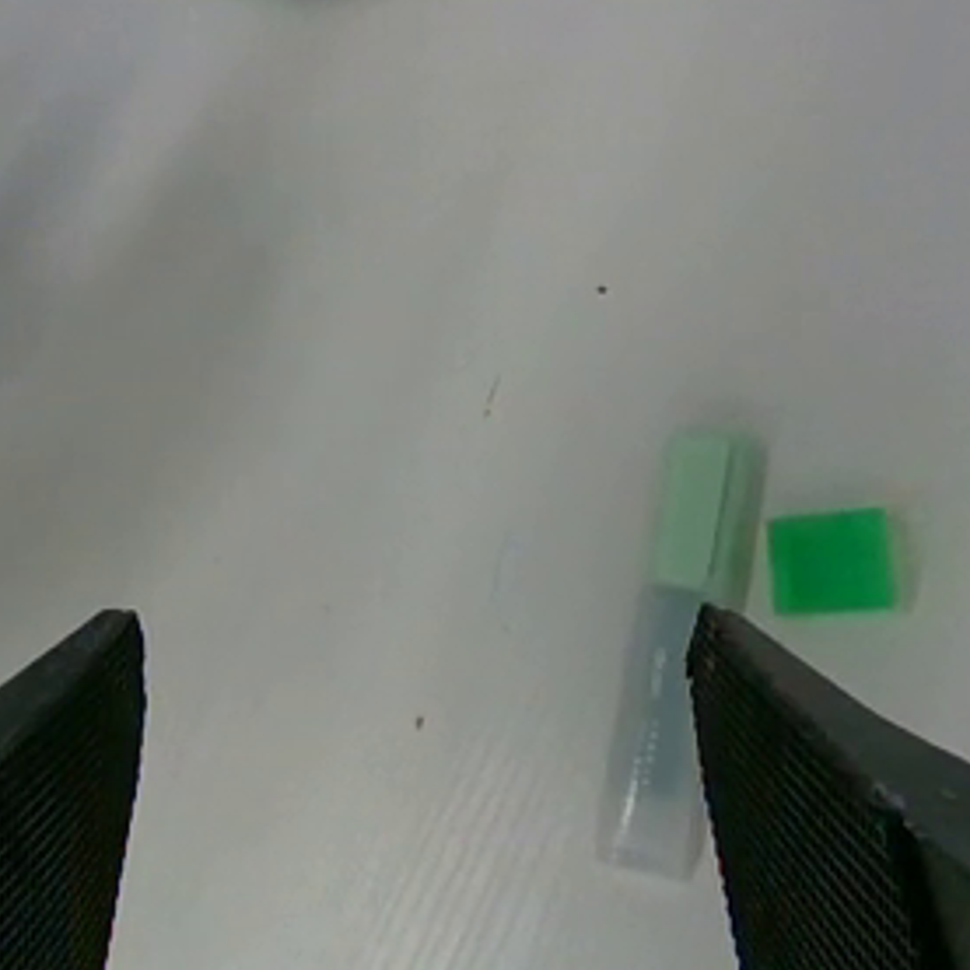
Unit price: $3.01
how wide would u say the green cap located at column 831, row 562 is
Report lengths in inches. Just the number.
1.3

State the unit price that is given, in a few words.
$3.01 per unit

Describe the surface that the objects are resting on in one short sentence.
The objects rest on a plain, pale grey or white surface with a few small dark specks.

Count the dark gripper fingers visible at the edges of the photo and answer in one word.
Two

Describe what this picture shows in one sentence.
A pale surface holds a translucent stick-like object with a light green end and a bright green square beside it, with two dark ridged gripper fingers at the lower edges.

